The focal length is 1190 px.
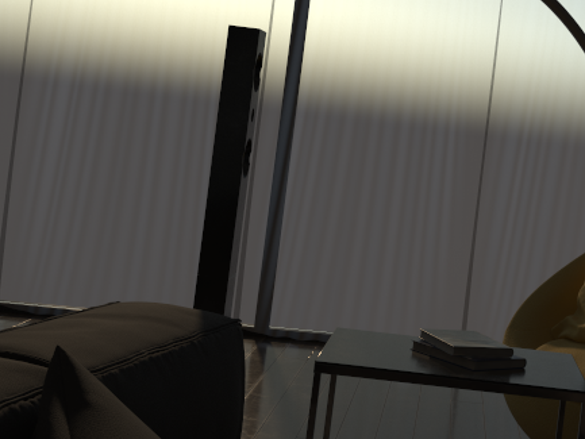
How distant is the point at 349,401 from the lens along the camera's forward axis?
4.74 m

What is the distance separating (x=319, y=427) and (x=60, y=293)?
2.03m

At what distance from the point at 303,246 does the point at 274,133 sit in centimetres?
57

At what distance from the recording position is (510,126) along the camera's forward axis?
5.78 meters

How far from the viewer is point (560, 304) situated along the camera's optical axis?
429 cm

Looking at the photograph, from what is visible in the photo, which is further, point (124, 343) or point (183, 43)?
point (183, 43)

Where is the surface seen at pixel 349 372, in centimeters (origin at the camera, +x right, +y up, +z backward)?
(12, -33, -261)

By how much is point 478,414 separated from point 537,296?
0.64m

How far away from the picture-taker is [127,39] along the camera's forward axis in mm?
5810

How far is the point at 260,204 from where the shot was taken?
19.2ft

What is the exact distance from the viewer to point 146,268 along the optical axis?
586cm

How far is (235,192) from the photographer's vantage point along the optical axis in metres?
2.82

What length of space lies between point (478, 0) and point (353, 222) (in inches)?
48.9

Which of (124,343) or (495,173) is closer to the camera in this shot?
(124,343)

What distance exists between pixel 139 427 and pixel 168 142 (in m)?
4.21

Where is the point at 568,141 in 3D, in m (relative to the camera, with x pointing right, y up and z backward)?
(1.34, 0.38, -5.72)

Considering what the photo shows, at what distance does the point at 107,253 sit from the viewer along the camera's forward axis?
587 cm

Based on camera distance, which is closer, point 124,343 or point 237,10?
point 124,343

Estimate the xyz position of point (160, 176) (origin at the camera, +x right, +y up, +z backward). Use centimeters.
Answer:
(-61, 21, -582)

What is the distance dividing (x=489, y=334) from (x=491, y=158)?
0.87m

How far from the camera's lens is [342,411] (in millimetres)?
4581
